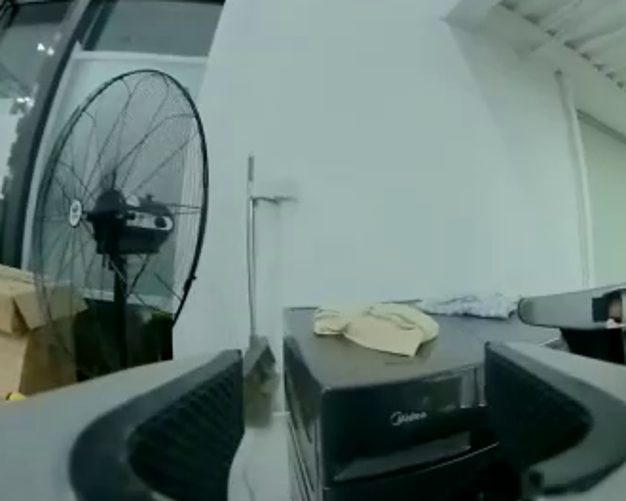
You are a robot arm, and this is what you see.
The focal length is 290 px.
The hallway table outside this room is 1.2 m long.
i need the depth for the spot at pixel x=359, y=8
44 in
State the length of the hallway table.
1.2 m
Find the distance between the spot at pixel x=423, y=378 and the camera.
13 in
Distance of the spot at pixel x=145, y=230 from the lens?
29 in
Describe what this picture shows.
Between two gripper jaws, a black Midea appliance with a yellowish cloth and a pale cloth on top stands near a white wall, with a large black fan and a cardboard box to the left.
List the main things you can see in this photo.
Fan, cardboard box, black appliance, cloths, gripper jaws
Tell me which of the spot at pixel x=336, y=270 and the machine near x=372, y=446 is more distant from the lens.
The spot at pixel x=336, y=270
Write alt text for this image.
A robot gripper faces a black appliance with cloths on top, beside a large pedestal fan.
